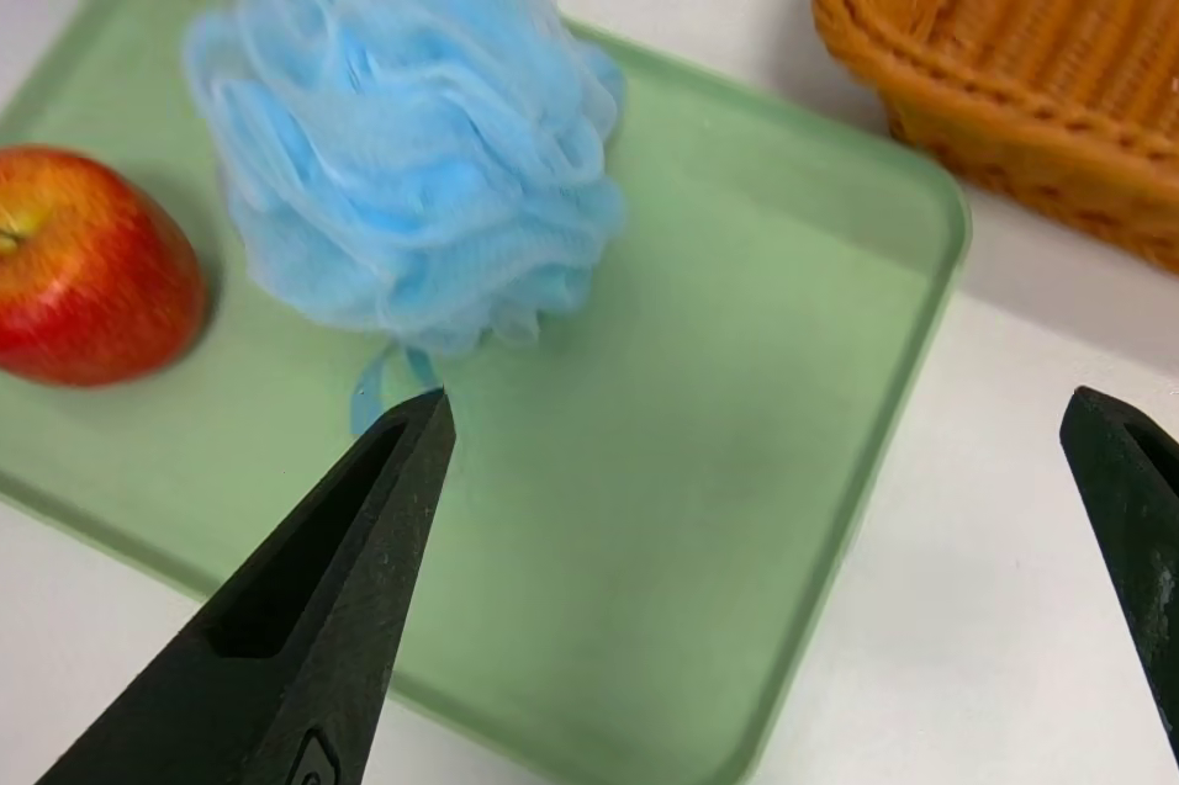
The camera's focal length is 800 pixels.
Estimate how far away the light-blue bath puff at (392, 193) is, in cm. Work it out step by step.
Physical span: about 12.0 cm
Endpoints: (225, 193), (619, 193)
Span in the image = 619 - 225 = 394 px
Depth = focal length * physical span / span in the image = 800 * 12.0 / 394 = 24.4 cm
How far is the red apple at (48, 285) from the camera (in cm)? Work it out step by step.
Physical span: about 7.4 cm
Endpoints: (6, 371), (108, 167)
Span in the image = sqrt((108 - 6)^2 + (371 - 167)^2) = 228 px
Depth = focal length * physical span / span in the image = 800 * 7.4 / 228 = 26.0 cm
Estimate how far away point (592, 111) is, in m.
0.25
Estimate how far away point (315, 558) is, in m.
0.09
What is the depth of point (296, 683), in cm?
7.0
